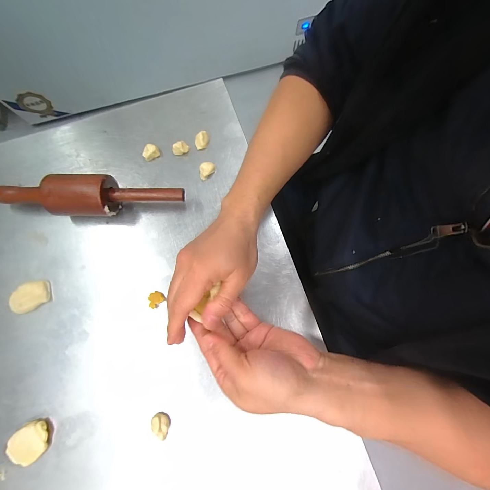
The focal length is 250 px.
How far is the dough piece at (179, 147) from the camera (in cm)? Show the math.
Edge pixels: (172, 148), (189, 148)
Real size: about 3.0 cm
Apparent size = 189 - 172 = 17 px
Distance = focal length * real size / apparent size = 250 * 3.0 / 17 = 44.1 cm
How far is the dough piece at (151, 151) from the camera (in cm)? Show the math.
Edge pixels: (142, 153), (160, 153)
Real size: about 3.2 cm
Apparent size = 160 - 142 = 18 px
Distance = focal length * real size / apparent size = 250 * 3.2 / 18 = 44.4 cm
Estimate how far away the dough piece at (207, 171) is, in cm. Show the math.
Edge pixels: (205, 161), (205, 180)
Real size: about 3.1 cm
Apparent size = 180 - 161 = 19 px
Distance = focal length * real size / apparent size = 250 * 3.1 / 19 = 40.8 cm
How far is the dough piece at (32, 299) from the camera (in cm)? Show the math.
Edge pixels: (8, 304), (51, 289)
Real size: about 6.8 cm
Apparent size = sqrt((51 - 8)^2 + (304 - 289)^2) = 46 px
Distance = focal length * real size / apparent size = 250 * 6.8 / 46 = 37.0 cm
